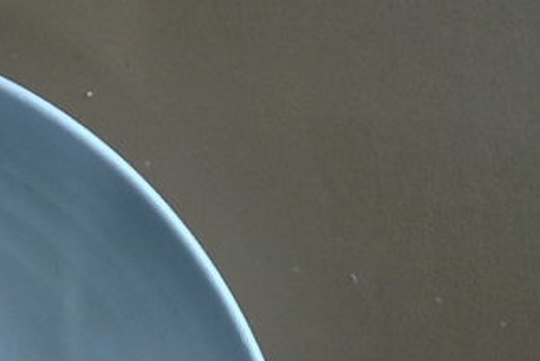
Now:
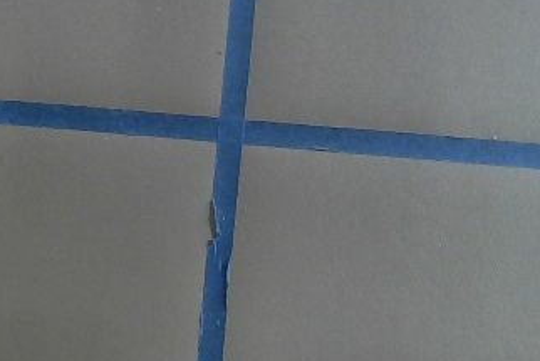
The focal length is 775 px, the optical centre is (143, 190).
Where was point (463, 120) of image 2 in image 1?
out of view
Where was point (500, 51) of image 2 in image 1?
out of view
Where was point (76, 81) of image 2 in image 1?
out of view
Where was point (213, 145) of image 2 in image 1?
out of view
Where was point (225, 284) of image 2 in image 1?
out of view
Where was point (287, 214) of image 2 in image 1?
out of view
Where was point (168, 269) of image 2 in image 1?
out of view
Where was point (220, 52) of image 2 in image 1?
out of view
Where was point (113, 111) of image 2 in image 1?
out of view
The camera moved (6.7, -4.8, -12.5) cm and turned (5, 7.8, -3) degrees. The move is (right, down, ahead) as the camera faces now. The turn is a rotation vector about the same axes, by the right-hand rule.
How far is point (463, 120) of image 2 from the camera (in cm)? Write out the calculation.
In image 1: out of view, so can't triangulate
Depth ≈ 30.8 cm
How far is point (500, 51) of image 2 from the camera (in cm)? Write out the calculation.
In image 1: out of view, so can't triangulate
Depth ≈ 30.9 cm
